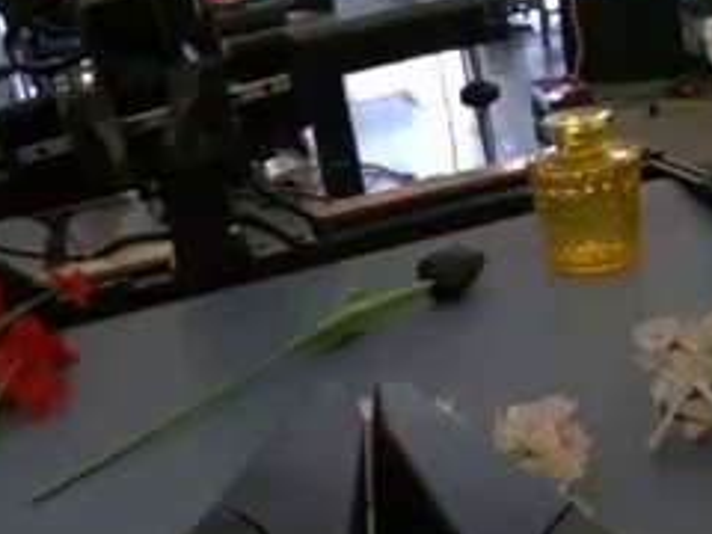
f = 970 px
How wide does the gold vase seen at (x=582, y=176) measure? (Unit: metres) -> Around 0.066 m
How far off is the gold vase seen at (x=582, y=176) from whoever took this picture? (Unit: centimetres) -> Around 62.3 cm
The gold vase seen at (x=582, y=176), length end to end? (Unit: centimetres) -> Around 10.7 cm
